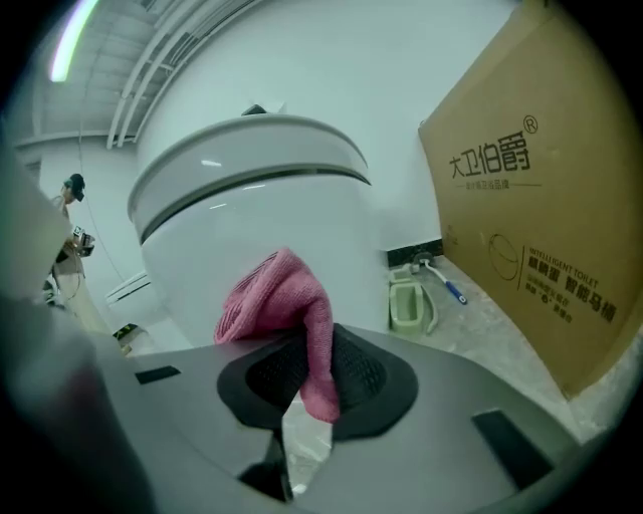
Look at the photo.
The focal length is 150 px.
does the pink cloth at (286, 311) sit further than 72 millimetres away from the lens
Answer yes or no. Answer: yes
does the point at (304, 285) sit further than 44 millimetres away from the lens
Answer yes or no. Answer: yes
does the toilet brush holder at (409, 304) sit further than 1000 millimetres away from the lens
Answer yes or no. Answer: no
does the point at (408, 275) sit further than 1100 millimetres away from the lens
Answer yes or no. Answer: no
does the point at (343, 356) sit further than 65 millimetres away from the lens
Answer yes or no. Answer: yes
